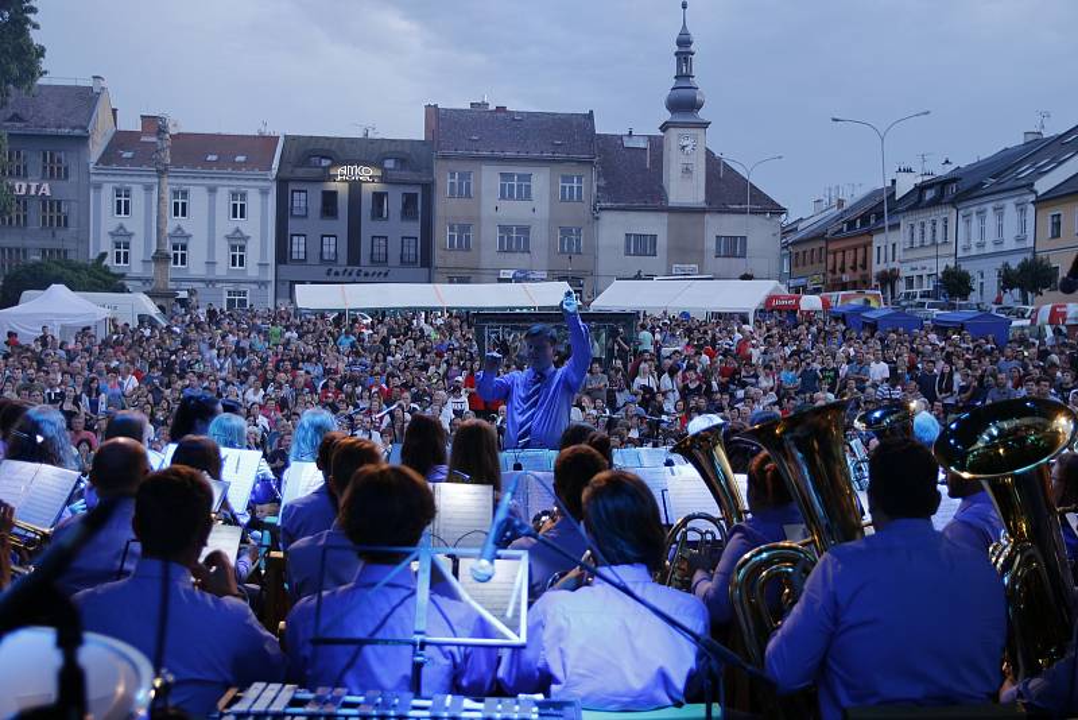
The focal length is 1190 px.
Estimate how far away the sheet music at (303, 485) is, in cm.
709.0
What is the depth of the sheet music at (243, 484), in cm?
723.4
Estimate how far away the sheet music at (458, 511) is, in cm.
553.1
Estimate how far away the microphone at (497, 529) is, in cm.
280.0
